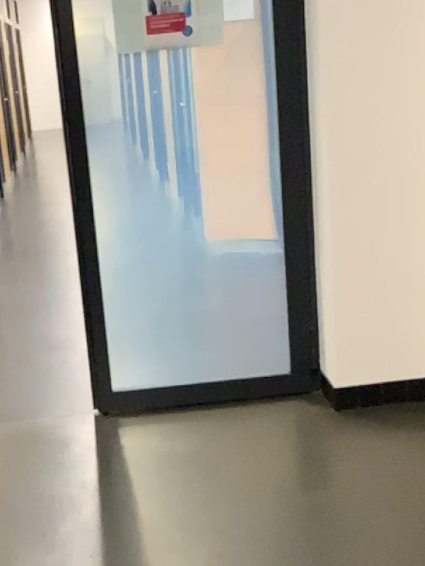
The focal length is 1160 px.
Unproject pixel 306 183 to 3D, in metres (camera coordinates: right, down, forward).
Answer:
(0.36, -0.38, 4.56)

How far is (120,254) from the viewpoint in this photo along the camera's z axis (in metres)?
4.93

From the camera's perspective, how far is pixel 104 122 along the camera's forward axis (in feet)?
15.4

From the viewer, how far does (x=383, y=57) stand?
4.46 metres

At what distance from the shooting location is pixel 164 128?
185 inches

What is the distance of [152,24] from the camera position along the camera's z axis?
4582 millimetres

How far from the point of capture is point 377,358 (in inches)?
188

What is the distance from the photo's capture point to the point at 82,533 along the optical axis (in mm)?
3633

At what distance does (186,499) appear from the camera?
3.85 metres

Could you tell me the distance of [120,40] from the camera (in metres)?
4.62
